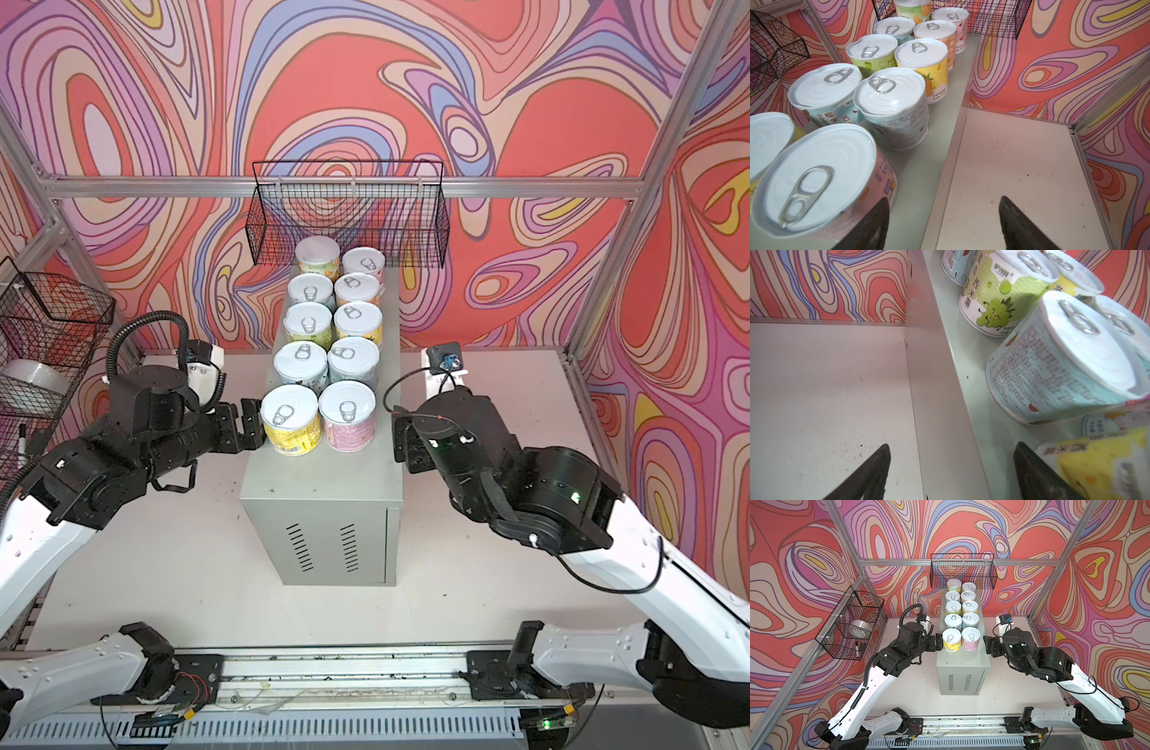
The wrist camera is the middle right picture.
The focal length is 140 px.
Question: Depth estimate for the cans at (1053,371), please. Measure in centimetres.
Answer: 7.4

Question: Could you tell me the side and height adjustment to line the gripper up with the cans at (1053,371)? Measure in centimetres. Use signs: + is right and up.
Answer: (+5.5, +5.5)

